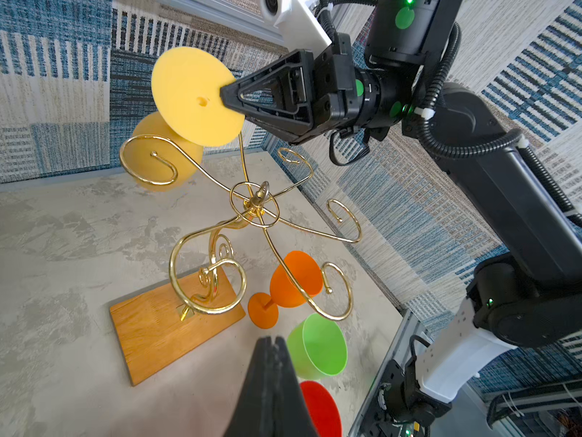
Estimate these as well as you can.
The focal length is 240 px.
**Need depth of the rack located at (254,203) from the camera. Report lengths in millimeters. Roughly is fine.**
243

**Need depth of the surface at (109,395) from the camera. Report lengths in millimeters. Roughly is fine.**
340

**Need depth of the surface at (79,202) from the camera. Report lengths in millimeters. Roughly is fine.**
464

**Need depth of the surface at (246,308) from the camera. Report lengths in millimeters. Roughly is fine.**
530

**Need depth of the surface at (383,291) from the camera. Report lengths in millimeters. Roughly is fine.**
837

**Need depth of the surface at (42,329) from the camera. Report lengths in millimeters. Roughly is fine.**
336

